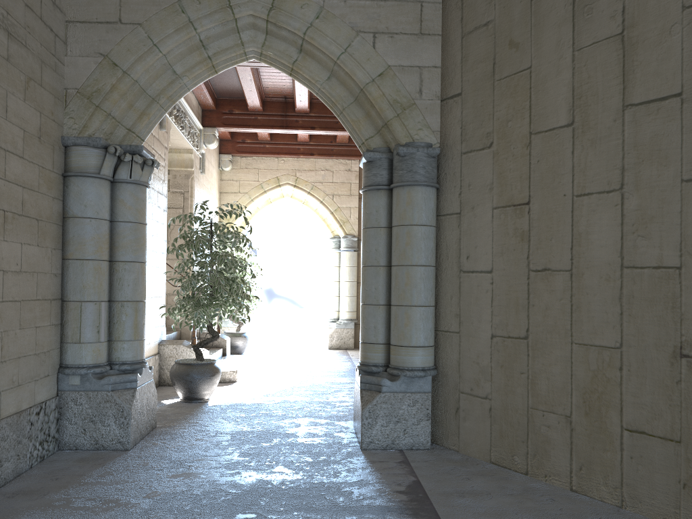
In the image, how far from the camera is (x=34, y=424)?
3.00m

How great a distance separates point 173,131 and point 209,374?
9.38 ft

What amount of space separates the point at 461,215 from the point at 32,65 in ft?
7.72

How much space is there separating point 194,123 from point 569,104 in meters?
5.16

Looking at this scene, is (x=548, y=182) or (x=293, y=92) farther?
(x=293, y=92)

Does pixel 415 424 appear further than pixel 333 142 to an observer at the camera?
No

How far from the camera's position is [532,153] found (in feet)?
9.77

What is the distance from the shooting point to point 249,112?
298 inches

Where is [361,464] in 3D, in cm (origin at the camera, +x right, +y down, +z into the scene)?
(8, 92, 312)

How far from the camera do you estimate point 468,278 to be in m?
3.34

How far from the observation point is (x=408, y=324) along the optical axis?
343cm

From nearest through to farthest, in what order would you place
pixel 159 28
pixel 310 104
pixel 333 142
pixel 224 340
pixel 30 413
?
1. pixel 30 413
2. pixel 159 28
3. pixel 224 340
4. pixel 310 104
5. pixel 333 142

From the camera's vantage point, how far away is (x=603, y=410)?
2.62 meters

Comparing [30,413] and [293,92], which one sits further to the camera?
[293,92]

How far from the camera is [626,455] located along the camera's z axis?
2.52 meters

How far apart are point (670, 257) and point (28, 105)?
2.99 m

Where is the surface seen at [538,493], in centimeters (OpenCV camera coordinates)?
(87, 93, 271)

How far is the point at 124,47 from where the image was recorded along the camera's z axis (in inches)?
132

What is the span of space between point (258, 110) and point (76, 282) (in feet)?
15.6

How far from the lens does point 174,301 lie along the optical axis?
7073 mm

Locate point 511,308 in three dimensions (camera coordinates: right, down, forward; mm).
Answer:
(851, 108, 3071)

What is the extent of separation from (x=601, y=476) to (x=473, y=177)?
5.43 feet

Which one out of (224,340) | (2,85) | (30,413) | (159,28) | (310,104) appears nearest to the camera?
(2,85)
